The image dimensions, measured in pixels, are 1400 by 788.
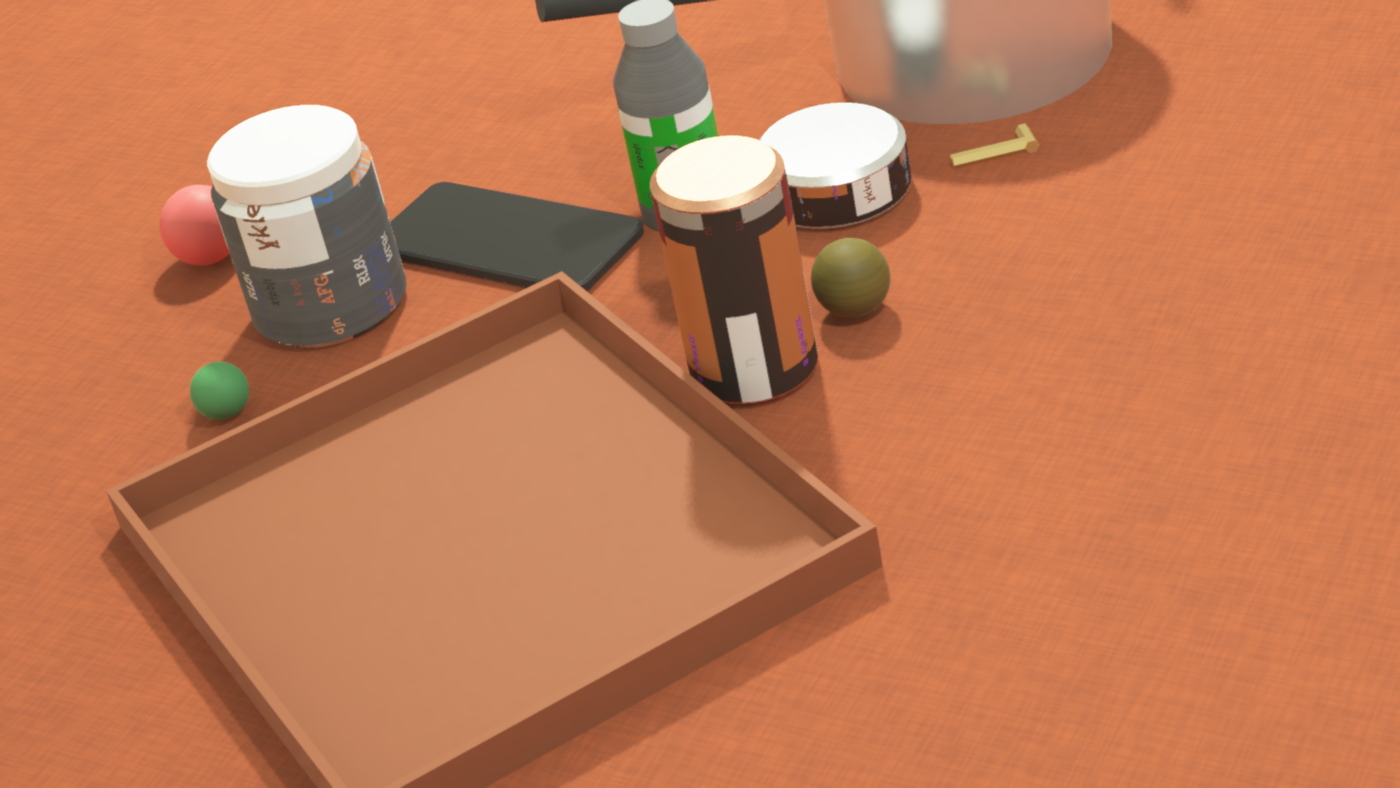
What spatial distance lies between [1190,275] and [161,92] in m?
0.717

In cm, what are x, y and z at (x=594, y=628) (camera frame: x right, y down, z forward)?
(-4.8, 10.6, 113.8)

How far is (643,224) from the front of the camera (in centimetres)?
141.5

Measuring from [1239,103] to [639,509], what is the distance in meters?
0.448

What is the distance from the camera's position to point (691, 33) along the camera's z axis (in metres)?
1.589

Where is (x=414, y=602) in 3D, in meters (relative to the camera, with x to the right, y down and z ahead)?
(-0.133, 0.097, 1.174)

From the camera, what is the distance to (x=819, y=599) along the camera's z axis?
3.708 feet

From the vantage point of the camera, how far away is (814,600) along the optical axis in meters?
1.129

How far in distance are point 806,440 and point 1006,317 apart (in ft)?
0.436

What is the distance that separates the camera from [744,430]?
1.203 m

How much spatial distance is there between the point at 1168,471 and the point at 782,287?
206 mm

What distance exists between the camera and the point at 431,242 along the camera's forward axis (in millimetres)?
1422

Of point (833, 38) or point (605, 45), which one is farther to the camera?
point (605, 45)

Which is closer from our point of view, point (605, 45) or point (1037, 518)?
point (1037, 518)

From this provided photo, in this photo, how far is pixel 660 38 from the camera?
4.403 ft

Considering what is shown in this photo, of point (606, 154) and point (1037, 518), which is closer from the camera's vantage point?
point (1037, 518)

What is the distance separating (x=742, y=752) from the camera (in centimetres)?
106.2
